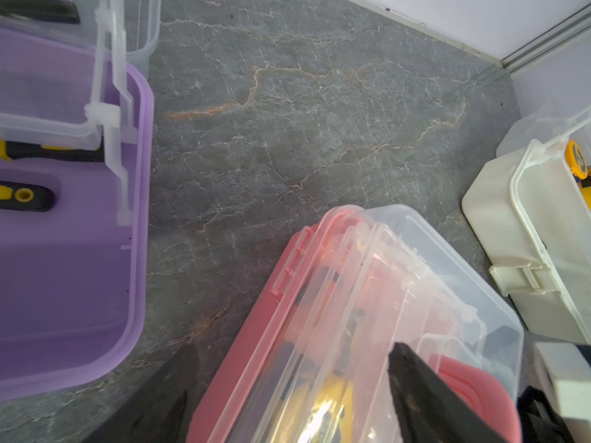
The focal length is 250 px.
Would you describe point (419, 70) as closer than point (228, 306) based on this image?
No

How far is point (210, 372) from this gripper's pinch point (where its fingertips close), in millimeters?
133

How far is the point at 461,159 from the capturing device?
1.361 feet

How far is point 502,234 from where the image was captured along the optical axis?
14.03 inches

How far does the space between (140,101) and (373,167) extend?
25.9 centimetres

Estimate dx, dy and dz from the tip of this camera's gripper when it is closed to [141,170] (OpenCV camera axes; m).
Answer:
(-0.080, -0.075, 0.036)

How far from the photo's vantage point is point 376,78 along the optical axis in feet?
1.146

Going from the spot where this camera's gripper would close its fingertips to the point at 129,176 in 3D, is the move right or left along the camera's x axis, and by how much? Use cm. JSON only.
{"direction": "left", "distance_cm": 9.0}

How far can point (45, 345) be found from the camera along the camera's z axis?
0.154 metres

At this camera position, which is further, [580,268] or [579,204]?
[580,268]

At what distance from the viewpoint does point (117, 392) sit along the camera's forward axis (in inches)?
6.57

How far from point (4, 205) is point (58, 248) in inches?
1.40

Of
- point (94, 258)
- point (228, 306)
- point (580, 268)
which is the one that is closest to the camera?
point (94, 258)

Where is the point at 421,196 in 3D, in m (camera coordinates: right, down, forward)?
(0.174, -0.032, 0.350)

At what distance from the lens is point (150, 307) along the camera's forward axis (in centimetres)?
18.4

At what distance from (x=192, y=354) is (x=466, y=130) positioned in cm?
52.1

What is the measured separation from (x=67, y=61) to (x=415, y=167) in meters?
0.369

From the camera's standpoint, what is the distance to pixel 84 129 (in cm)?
10.5

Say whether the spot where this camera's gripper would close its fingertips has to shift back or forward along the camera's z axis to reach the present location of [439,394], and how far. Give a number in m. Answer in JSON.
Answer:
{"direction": "back", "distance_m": 0.026}

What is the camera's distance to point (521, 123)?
0.494 meters

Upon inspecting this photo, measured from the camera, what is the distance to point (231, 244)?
21.9 centimetres

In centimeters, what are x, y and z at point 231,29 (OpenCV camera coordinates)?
(-6.7, -18.7, 25.4)

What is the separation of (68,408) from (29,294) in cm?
7.2

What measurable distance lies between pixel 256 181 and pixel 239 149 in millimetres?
33

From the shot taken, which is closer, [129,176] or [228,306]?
[129,176]

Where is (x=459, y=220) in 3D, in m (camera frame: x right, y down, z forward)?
(0.247, -0.002, 0.384)

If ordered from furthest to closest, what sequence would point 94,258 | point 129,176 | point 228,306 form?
1. point 228,306
2. point 94,258
3. point 129,176
